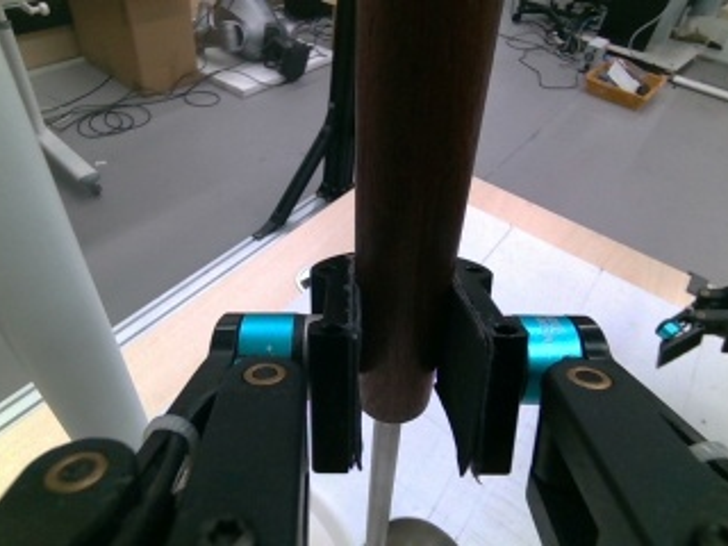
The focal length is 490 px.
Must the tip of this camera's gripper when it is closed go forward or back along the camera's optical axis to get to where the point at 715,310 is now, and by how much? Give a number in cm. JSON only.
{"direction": "forward", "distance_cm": 27.6}

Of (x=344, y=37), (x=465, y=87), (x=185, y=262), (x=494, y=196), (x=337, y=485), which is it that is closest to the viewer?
(x=465, y=87)

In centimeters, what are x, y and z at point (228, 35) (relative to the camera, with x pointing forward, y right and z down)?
(223.3, -62.4, -109.6)

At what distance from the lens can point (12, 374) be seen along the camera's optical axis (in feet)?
3.592

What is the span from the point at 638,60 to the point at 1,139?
355.8 cm

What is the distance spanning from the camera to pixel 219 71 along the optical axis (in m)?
2.217

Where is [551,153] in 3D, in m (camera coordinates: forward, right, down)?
(2.160, 0.814, -0.519)

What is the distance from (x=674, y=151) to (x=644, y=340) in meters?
2.196

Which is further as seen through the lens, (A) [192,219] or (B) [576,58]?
(B) [576,58]

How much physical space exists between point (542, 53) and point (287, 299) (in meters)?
3.091

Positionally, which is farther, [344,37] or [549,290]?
[344,37]

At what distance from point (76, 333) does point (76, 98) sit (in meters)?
2.319

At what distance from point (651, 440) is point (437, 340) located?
0.147ft

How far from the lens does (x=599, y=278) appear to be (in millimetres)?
621

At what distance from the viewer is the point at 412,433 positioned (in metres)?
0.439

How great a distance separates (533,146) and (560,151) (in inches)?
4.70

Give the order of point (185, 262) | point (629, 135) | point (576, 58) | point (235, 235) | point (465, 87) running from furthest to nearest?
point (576, 58) → point (629, 135) → point (235, 235) → point (185, 262) → point (465, 87)

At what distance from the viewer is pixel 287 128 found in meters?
2.025

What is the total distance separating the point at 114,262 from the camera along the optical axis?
1.382 meters

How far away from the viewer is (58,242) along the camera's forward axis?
0.287 feet

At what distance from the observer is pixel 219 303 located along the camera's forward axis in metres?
0.534

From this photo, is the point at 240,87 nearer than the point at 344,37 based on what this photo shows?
No

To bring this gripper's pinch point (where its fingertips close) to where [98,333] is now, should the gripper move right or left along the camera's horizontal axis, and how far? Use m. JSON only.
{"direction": "left", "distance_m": 0.064}

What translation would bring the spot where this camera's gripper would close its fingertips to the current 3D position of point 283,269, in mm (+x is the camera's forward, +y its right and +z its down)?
(471, -103, -10)

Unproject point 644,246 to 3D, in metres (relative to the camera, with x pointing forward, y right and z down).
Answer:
(1.766, 0.992, -0.093)

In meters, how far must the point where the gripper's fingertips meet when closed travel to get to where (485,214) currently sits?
0.602

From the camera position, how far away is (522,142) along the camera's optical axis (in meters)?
2.194
